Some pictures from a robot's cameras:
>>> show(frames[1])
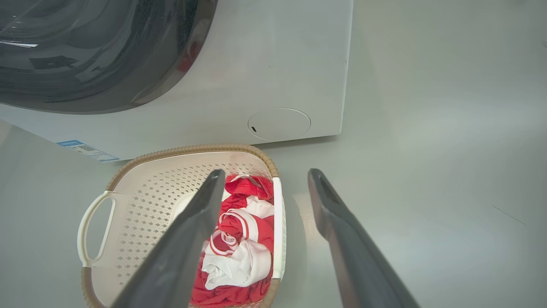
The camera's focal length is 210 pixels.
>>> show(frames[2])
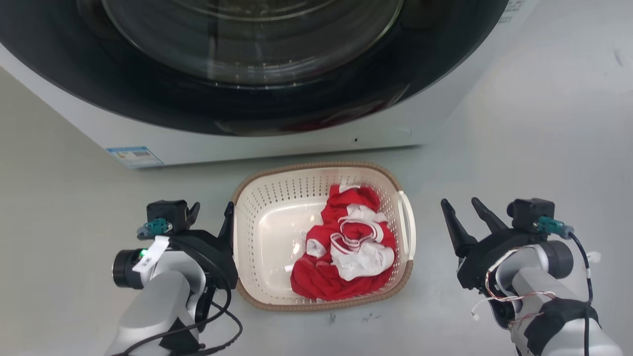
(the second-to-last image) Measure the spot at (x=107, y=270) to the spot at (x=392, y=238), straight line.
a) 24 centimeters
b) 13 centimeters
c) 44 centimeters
c

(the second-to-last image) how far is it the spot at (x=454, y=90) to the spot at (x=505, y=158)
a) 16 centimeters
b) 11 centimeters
a

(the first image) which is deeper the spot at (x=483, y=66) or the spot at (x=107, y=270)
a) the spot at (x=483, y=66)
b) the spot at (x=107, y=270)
a

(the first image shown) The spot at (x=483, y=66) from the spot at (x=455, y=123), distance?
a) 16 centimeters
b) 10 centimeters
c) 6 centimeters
a

